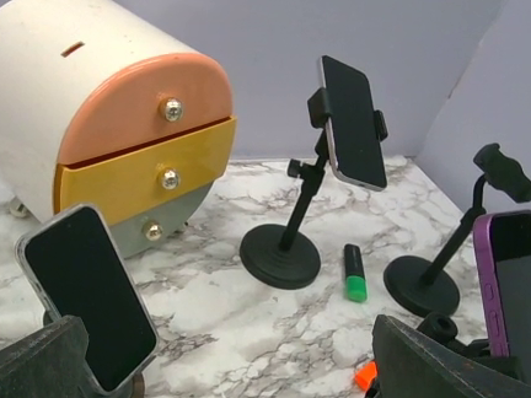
Q: In which direction, right or left, would the purple-edged phone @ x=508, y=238 travel across the frame if it were brought toward the middle?
A: Left
Q: Is a left pan the correct fix for the purple-edged phone being off-centre?
A: No
